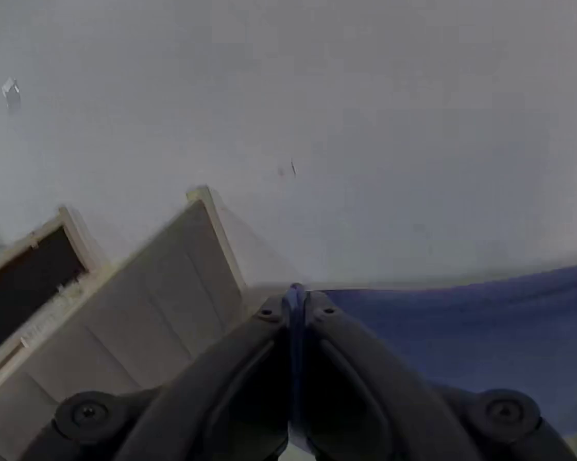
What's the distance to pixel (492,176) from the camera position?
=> Maybe 23.7 in.
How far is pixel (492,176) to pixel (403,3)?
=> ~18.1 in
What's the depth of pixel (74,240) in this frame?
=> Roughly 46.2 in.
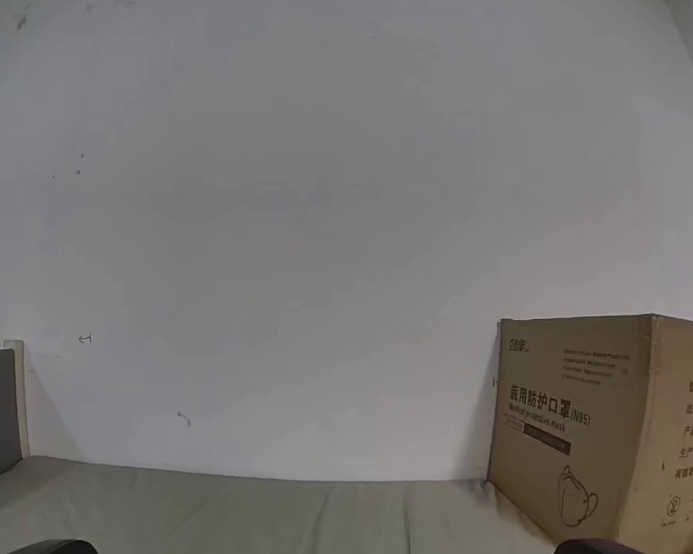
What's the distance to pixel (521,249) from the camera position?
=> Maybe 45.9 in.
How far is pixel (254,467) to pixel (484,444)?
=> ~27.6 in
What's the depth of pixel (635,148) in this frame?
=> Roughly 49.4 in.
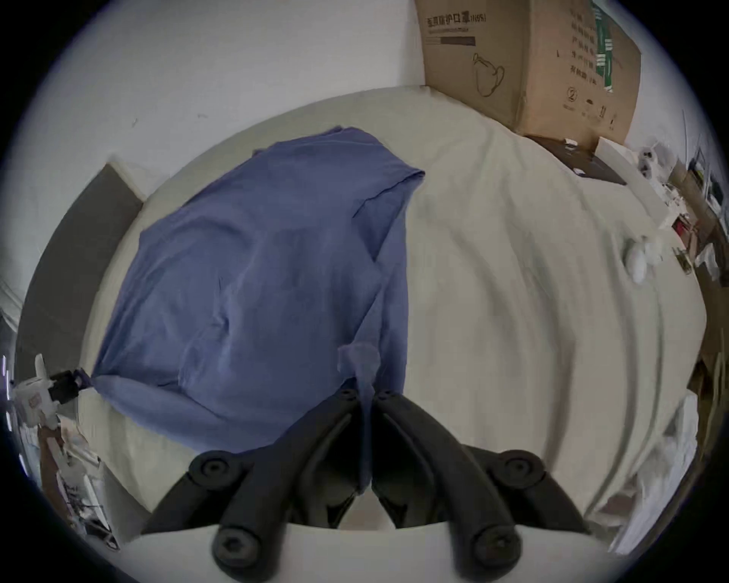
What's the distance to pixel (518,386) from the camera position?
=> Maybe 4.6 in.
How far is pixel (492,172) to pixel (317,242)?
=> ~9.6 in
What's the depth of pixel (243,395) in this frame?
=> Roughly 6.0 in.
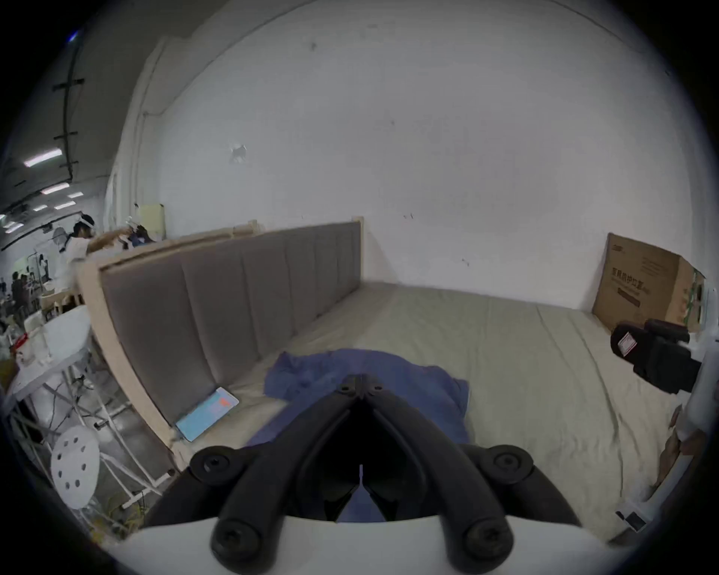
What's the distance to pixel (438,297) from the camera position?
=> Maybe 40.0 in.
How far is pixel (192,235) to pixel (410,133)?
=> ~55.9 in
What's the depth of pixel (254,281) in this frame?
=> Roughly 20.0 in.
